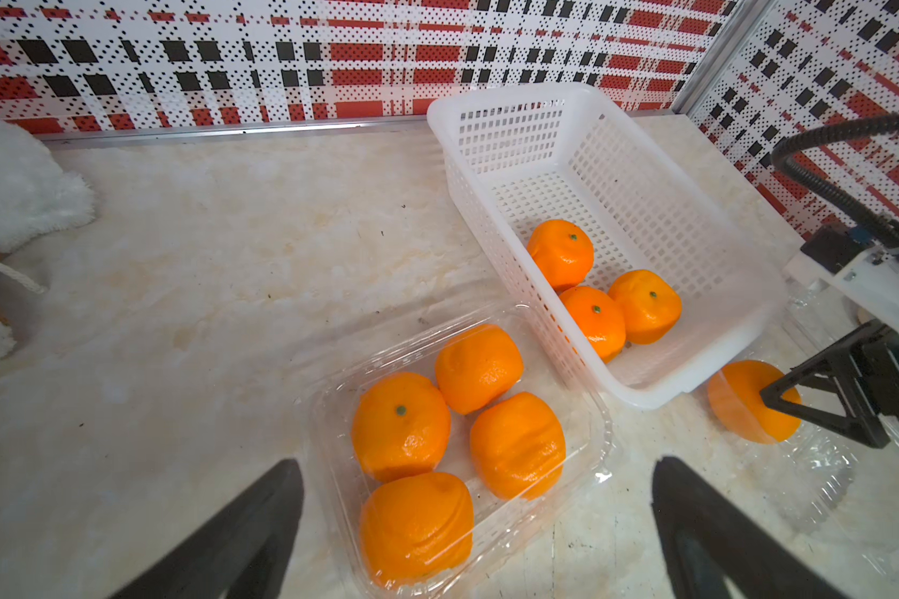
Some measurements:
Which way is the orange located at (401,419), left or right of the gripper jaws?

Left.

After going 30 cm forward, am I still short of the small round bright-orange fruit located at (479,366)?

No.

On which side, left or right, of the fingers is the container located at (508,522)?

Right.

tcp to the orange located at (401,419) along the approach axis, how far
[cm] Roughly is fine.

12 cm.

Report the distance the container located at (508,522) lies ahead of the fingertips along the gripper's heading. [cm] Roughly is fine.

11 cm.

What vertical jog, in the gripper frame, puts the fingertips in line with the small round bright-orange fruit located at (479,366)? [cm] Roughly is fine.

10 cm down.

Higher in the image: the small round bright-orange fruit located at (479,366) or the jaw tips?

The small round bright-orange fruit located at (479,366).

